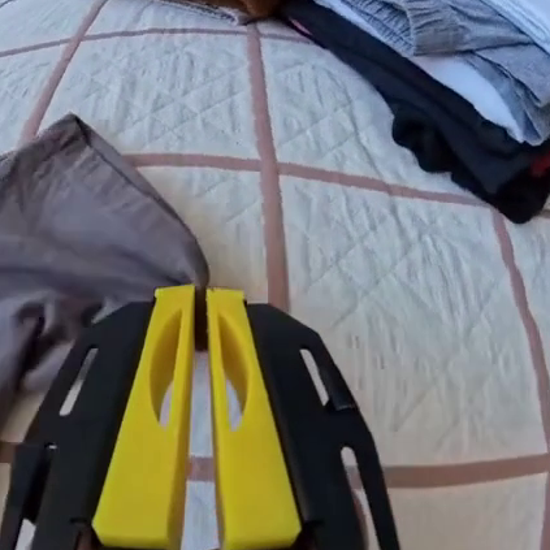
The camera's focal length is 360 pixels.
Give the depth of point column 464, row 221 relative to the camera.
The depth is 27.3 cm.
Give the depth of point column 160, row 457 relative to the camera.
The depth is 6.3 cm.
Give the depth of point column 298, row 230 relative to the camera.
The depth is 23.7 cm.
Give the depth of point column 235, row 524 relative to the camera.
The depth is 5.5 cm.
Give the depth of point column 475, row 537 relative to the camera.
The depth is 16.5 cm.
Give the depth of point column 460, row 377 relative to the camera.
The depth is 21.0 cm.
